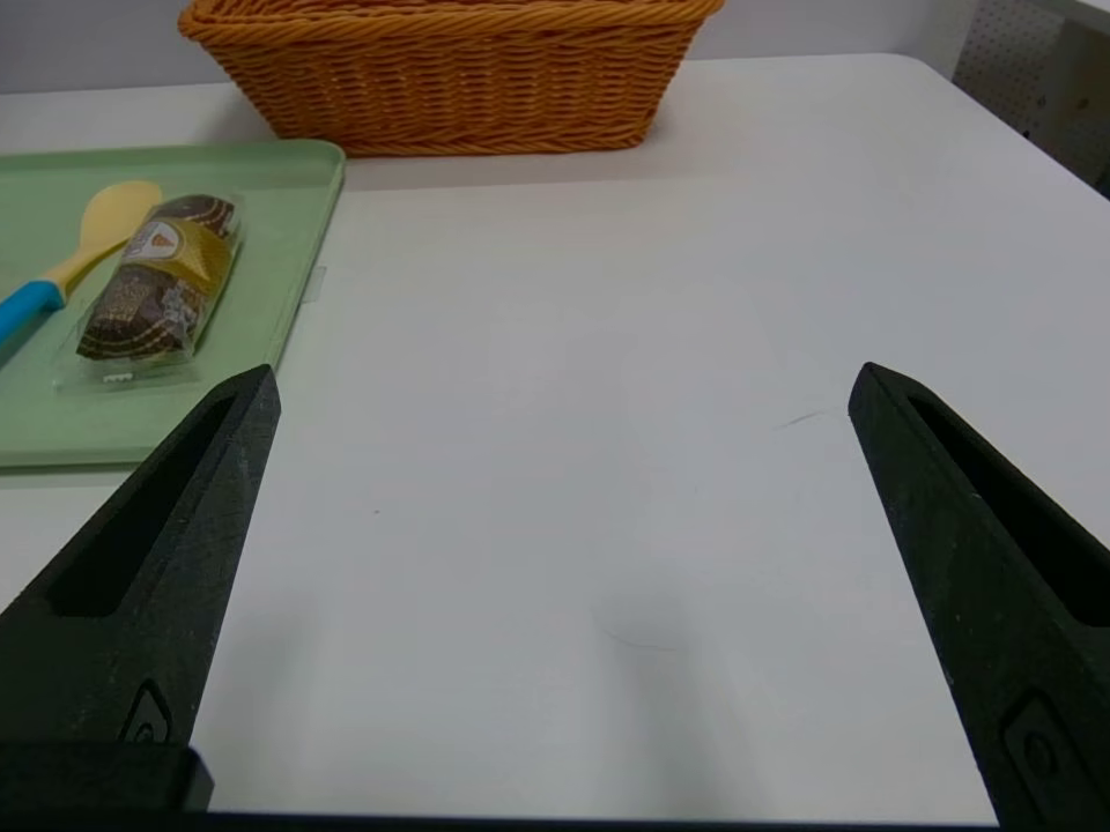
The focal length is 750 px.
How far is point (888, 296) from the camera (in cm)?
32.4
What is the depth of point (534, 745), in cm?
18.8
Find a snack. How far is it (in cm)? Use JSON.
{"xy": [156, 289], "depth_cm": 29.4}
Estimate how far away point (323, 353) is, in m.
0.31
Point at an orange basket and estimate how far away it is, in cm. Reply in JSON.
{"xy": [445, 82], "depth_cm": 41.1}
